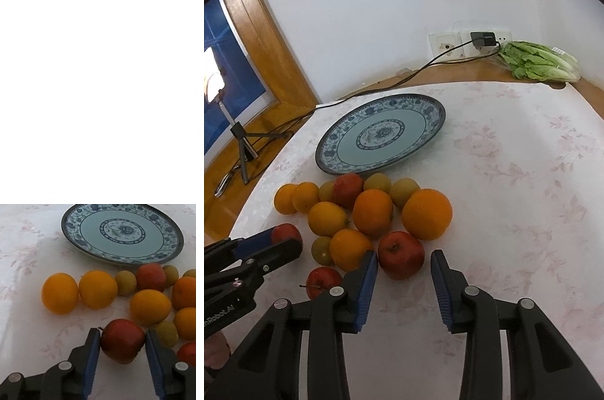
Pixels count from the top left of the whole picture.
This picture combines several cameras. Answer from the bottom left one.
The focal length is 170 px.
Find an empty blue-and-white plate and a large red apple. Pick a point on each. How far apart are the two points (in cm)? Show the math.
Empty blue-and-white plate: pixel (123, 230), depth: about 23.9 cm
Large red apple: pixel (122, 340), depth: about 10.9 cm
Gap across the image: about 12.0 cm
Depth gap = 23.9 - 10.9 = 13.0 cm
Distance = sqrt(gap across the image^2 + depth gap^2) = sqrt(12.0^2 + 13.0^2) = 17.7 cm
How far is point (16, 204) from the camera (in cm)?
26.4
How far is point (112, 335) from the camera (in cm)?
11.1
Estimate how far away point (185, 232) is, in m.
0.279
